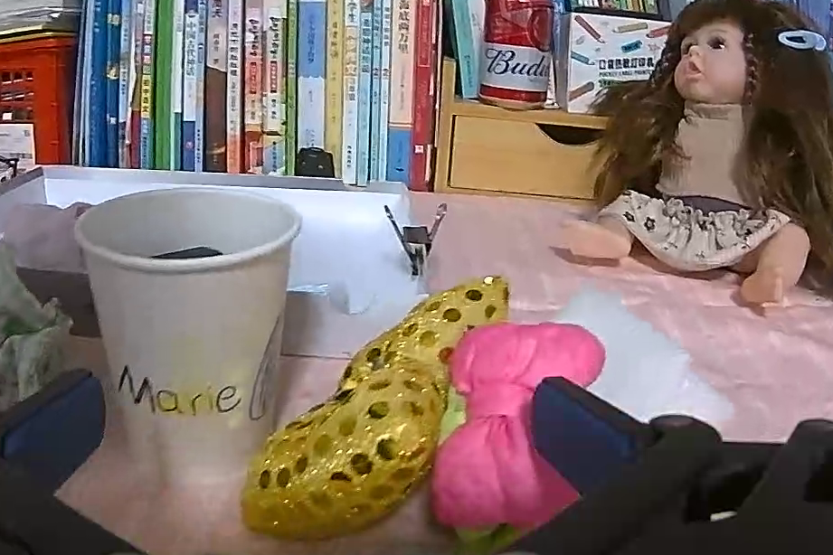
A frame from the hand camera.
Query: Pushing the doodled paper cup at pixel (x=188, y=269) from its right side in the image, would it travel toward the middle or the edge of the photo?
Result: the edge
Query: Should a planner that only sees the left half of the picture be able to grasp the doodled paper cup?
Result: yes
